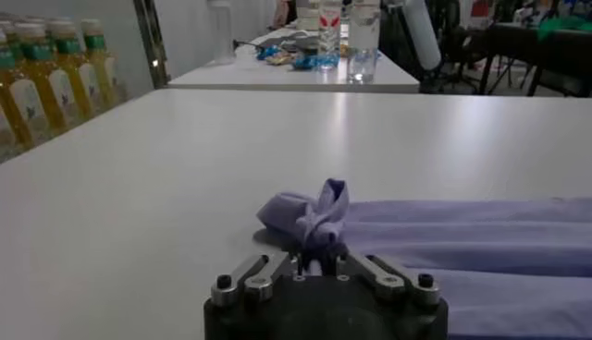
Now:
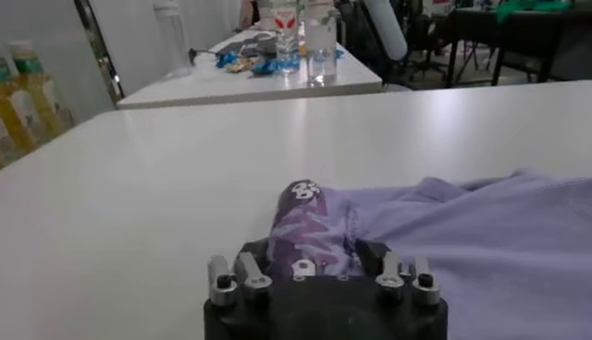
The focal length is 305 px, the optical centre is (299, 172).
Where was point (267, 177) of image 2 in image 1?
[312, 155]
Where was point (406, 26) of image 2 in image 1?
[441, 37]
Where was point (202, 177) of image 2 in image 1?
[252, 150]
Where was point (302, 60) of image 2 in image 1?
[341, 59]
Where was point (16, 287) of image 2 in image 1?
[106, 217]
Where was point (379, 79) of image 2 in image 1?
[417, 82]
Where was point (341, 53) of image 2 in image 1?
[379, 55]
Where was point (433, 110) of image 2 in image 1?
[466, 116]
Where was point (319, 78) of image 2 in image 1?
[358, 76]
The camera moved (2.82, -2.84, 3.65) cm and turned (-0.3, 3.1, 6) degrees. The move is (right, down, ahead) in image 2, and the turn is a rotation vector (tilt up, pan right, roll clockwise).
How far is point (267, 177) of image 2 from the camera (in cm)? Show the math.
Same point in image 1: (312, 155)
Lens distortion: small
With the camera's turn undone = (312, 155) rotated by (0.3, -3.1, -6) degrees = (294, 153)
Shift in x = 294 − 267 = 27 px
Pixels from centre = 294 − 299 = -5 px
Depth = (focal length × move right − pixels from centre × move ahead) ÷ shift = (305 × 2.82 − (-5) × 3.65) ÷ 27 = (860.1 − (-18.25)) ÷ 27 = 878.35 ÷ 27 = 32.5 cm
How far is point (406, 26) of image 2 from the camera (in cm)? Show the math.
Same point in image 1: (441, 37)
Lens distortion: small
With the camera's turn undone = (441, 37) rotated by (0.3, -3.1, -6) degrees = (407, 25)
Shift in x = 407 − 406 = 1 px, too small to triangulate
Depth by eye ≈ 340.1 cm
